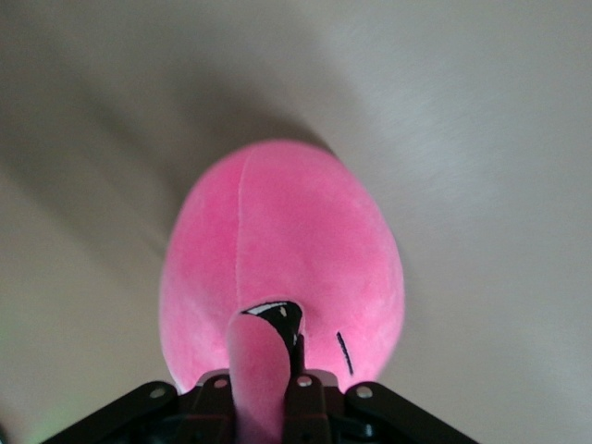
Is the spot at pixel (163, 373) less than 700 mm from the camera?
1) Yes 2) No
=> 1
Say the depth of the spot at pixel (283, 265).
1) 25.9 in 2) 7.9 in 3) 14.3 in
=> 2
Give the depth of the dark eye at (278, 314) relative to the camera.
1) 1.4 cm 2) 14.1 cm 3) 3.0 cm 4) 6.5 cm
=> 2
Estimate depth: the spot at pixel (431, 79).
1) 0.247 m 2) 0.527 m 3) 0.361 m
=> 1
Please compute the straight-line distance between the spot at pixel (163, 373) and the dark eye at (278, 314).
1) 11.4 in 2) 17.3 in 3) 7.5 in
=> 1
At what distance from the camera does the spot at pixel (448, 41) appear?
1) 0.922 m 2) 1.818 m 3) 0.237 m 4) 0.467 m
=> 3
